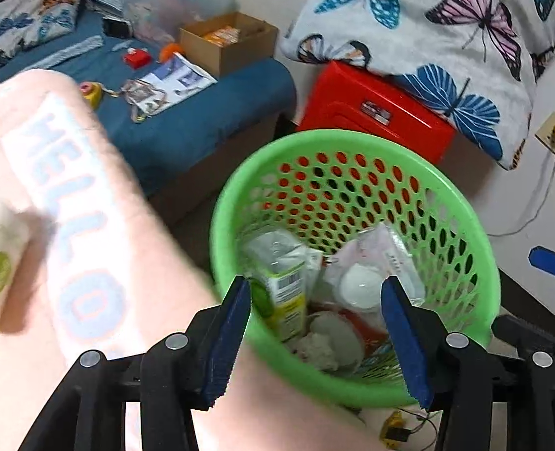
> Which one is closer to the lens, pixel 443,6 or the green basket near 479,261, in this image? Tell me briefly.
The green basket near 479,261, I think.
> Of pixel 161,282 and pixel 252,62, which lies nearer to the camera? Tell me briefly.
Closer: pixel 161,282
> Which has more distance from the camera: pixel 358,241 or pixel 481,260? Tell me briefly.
Pixel 358,241 sits farther back.
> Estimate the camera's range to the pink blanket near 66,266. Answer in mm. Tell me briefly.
The pink blanket near 66,266 sits about 191 mm away.
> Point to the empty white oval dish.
I can't find the empty white oval dish in this picture.
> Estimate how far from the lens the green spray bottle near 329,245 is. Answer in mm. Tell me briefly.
I'd need a view that shows the green spray bottle, and this one doesn't.
